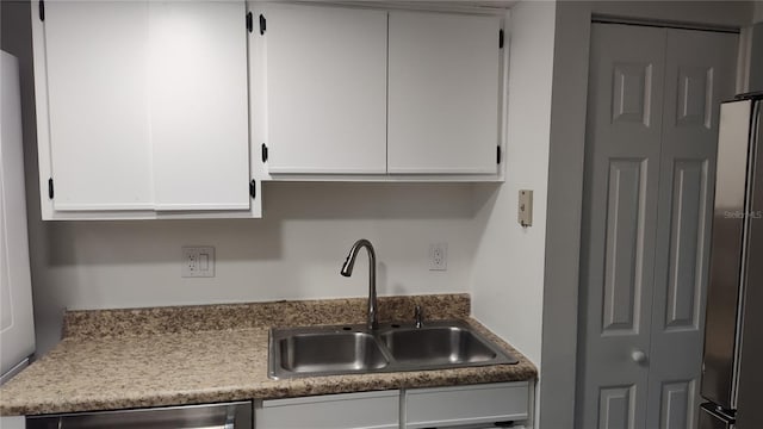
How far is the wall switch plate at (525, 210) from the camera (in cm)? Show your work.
Endpoints: (525, 189), (525, 227)
Physical span ≈ 12.6 cm
Apparent span = 227 - 189 = 38 px
Focal length ≈ 480 px
Depth = focal length * physical span / apparent span = 480 * 12.6 / 38 = 159.2 cm
